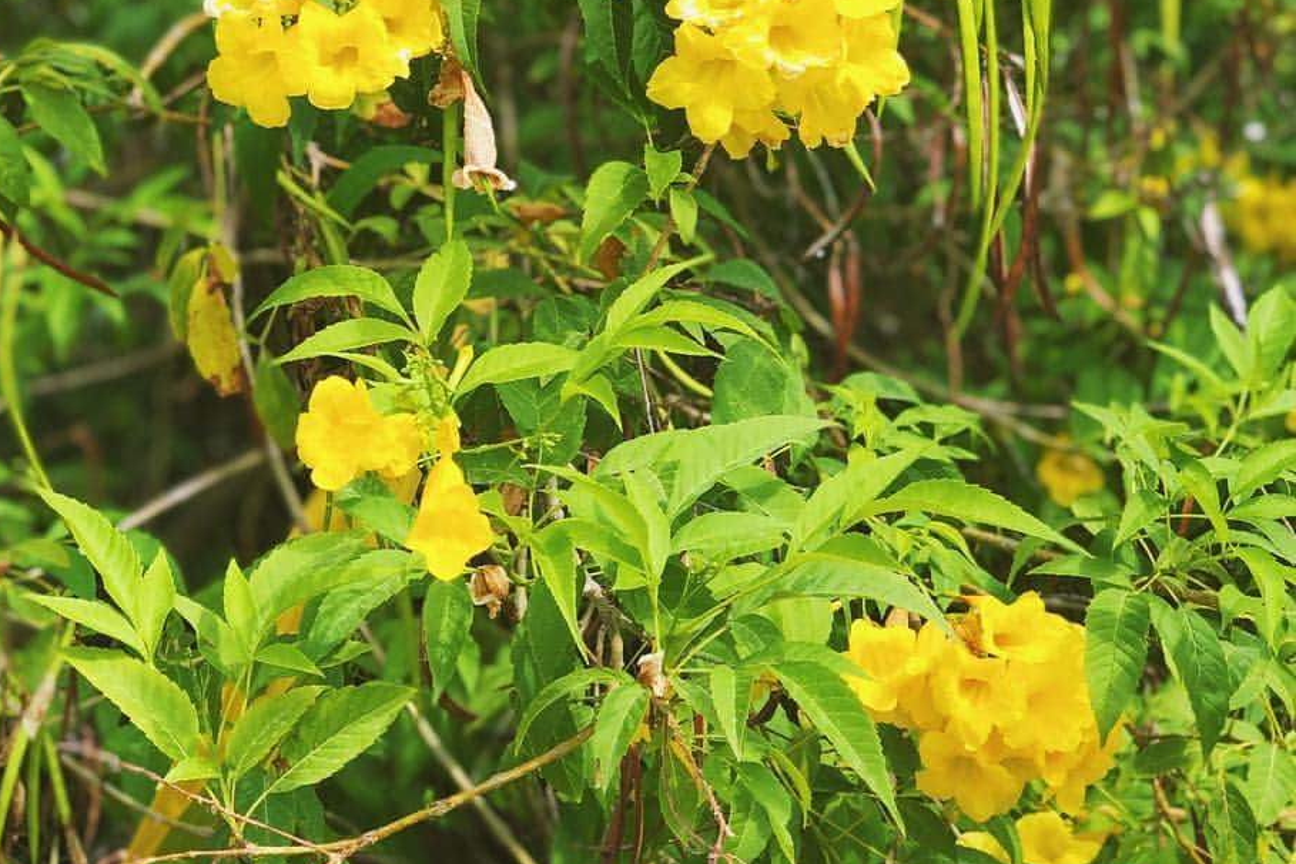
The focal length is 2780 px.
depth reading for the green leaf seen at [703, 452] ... 89 centimetres.
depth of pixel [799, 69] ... 88 centimetres.
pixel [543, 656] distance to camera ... 89 centimetres.
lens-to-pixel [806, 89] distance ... 89 centimetres.
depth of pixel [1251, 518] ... 93 centimetres.
